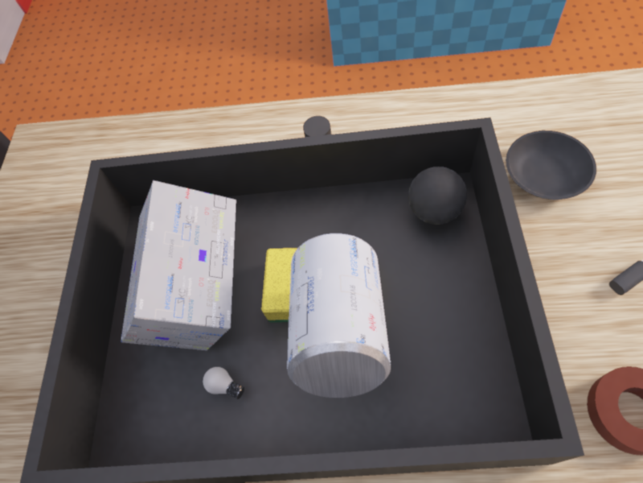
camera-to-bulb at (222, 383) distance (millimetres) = 437
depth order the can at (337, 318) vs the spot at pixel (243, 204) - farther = spot at pixel (243, 204)
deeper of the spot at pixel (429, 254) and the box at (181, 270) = spot at pixel (429, 254)
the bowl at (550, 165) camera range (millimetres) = 529
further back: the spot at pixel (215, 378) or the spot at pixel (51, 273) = spot at pixel (51, 273)
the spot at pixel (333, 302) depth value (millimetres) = 354
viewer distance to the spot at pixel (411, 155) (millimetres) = 508
